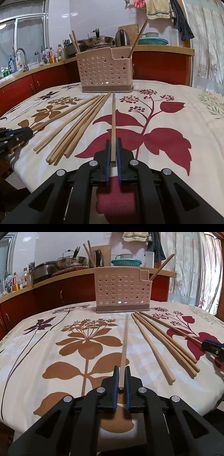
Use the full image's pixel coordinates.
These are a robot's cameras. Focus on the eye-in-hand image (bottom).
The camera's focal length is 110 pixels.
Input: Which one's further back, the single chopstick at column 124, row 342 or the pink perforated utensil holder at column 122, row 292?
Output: The pink perforated utensil holder.
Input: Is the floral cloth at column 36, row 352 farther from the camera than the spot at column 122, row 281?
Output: No.
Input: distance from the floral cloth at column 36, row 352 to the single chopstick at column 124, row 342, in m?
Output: 0.177 meters.
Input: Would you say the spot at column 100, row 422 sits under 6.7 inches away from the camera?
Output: Yes.
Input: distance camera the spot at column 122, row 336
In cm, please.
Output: 20.5 centimeters.
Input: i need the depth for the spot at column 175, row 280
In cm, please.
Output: 106.6 centimeters.
